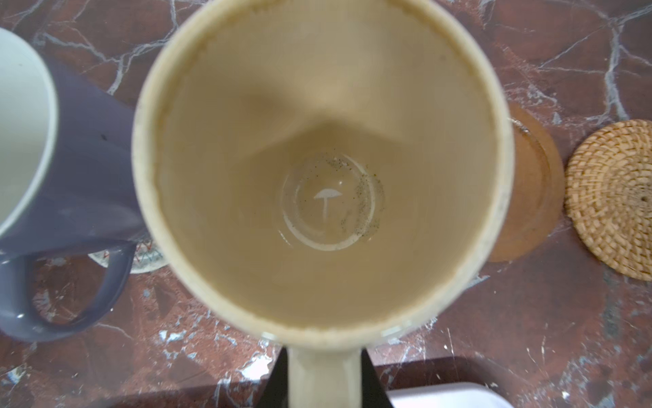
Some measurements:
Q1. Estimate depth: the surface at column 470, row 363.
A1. 15.6cm

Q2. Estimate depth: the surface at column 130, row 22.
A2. 19.3cm

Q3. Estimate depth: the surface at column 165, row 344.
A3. 16.3cm

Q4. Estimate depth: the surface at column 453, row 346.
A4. 15.8cm

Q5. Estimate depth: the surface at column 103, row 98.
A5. 10.9cm

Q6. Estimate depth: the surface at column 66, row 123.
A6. 8.6cm

